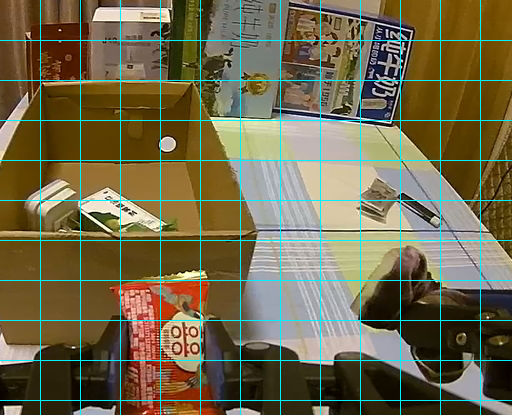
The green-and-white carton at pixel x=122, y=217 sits 469 mm from the camera.
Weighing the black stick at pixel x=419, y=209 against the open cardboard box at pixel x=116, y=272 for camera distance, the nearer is the open cardboard box.
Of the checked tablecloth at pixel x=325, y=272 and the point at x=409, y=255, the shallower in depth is the point at x=409, y=255.
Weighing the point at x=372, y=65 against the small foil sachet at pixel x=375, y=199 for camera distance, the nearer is the small foil sachet at pixel x=375, y=199.
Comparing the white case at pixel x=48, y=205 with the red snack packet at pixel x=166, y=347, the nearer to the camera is the red snack packet.
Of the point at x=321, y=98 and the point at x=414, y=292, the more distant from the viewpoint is the point at x=321, y=98.
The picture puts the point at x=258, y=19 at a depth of 717 mm.
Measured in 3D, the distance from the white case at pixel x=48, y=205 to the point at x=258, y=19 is 502 mm.
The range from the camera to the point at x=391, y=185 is 714 mm.
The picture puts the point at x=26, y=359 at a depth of 325 mm.
